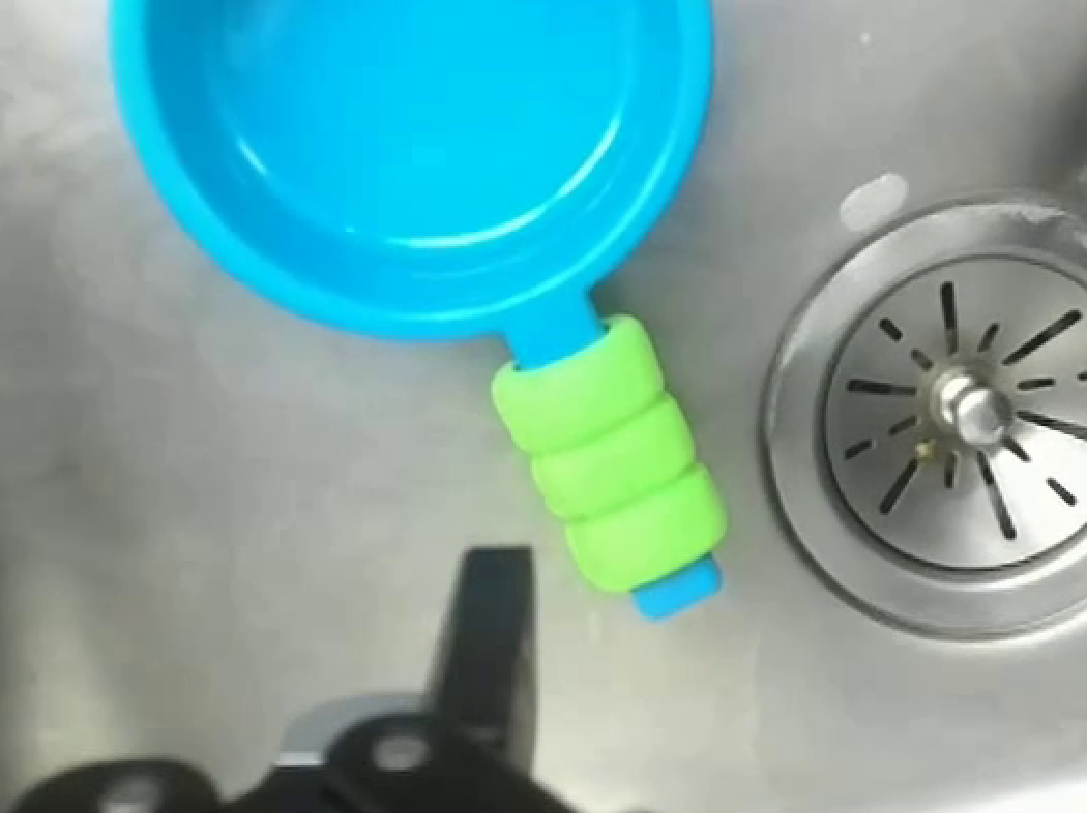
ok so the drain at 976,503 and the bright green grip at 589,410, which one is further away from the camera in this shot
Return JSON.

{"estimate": "drain"}

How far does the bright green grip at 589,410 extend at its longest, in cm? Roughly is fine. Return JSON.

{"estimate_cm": 5}

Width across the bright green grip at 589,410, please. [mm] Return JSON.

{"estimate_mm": 35}

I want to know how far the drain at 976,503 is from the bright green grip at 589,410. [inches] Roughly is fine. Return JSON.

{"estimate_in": 4}

